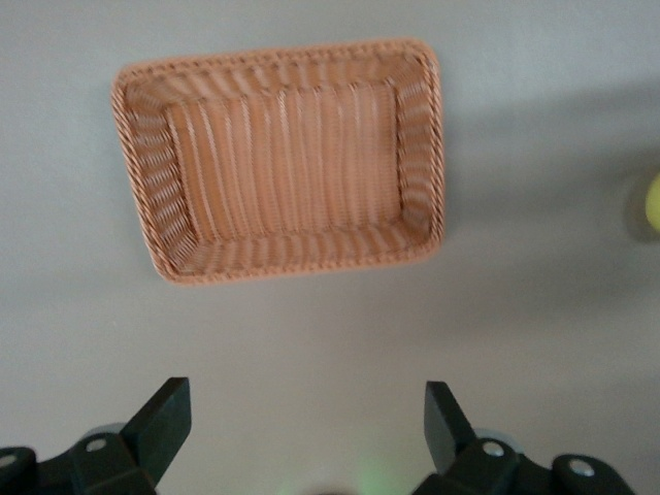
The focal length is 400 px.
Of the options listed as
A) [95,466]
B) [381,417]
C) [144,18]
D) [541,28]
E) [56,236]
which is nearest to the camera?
[95,466]

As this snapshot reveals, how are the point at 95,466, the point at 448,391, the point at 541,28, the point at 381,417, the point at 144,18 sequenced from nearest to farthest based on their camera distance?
the point at 95,466 → the point at 448,391 → the point at 144,18 → the point at 541,28 → the point at 381,417

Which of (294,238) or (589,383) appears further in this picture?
(589,383)

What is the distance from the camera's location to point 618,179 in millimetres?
537

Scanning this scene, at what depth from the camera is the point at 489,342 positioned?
0.595 metres

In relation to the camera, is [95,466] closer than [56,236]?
Yes

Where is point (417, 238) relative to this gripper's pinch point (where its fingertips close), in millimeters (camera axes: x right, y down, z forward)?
(113, -79, 328)

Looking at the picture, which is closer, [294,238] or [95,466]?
[95,466]

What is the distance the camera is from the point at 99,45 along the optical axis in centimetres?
45.3

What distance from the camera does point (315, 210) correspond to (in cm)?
52.0

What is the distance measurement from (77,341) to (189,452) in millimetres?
238

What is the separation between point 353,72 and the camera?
1.478 feet

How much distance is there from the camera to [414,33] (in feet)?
1.540

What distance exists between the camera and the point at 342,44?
41.2 cm

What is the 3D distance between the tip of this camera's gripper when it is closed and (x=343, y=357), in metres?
0.433

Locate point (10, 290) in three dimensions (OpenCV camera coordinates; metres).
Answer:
(-0.429, 0.051, 0.526)

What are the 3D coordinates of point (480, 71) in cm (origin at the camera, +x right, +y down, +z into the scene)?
(18.0, -22.1, 48.6)

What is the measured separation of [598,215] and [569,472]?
0.561 m

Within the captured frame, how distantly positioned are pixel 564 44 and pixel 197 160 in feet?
1.547

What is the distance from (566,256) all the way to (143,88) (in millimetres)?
582

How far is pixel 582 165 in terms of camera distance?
528mm

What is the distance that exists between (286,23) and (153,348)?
18.11 inches

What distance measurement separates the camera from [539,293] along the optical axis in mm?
577

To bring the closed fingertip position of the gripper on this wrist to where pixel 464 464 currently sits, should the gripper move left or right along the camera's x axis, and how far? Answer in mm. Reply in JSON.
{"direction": "right", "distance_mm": 43}

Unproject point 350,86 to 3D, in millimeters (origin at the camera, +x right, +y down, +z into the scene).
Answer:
(20, -198, 475)

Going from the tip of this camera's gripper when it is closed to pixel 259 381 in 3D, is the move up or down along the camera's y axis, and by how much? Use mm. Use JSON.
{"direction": "down", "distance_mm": 128}

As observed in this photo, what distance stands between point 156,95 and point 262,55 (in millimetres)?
133
